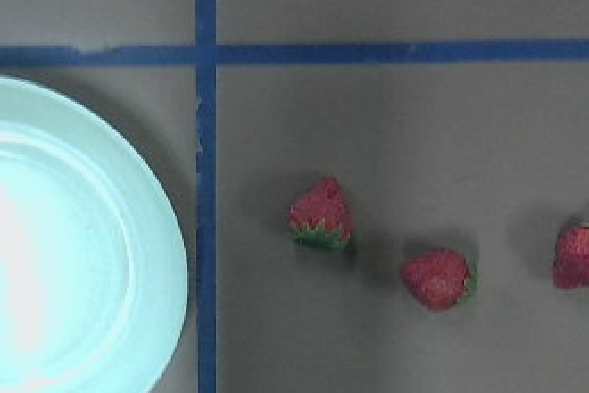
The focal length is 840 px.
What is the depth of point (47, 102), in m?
0.388
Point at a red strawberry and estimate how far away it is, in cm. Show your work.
Pixel: (439, 277)
Edges: (411, 293), (468, 264)
Apparent size = sqrt((468 - 411)^2 + (293 - 264)^2) = 64 px
True size ≈ 3.1 cm
Distance from the camera = focal length * true size / apparent size = 840 * 3.1 / 64 = 40.7 cm
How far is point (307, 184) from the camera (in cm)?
42.0
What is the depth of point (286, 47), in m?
0.400
